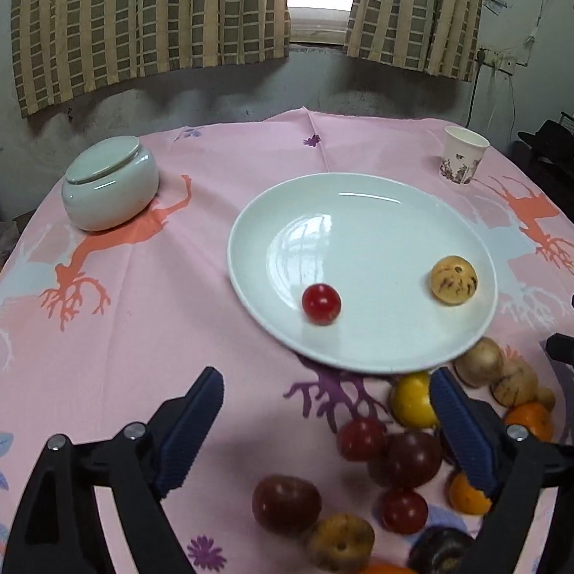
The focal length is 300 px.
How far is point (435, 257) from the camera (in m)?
0.309
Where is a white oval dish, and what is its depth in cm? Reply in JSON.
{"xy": [367, 236], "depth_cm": 32.2}
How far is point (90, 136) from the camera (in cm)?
70.6
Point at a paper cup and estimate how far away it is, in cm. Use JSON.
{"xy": [463, 149], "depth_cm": 37.1}
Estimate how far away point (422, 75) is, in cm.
85.7
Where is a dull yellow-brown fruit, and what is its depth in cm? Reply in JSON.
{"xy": [479, 365], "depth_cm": 20.3}
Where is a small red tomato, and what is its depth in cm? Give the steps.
Location: (320, 298)
Opposite edges: (321, 283), (321, 324)
Size in the image = 324 - 283 = 41 px
True size: about 3.1 cm
Depth = focal length * true size / size in the image = 300 * 3.1 / 41 = 22.7 cm
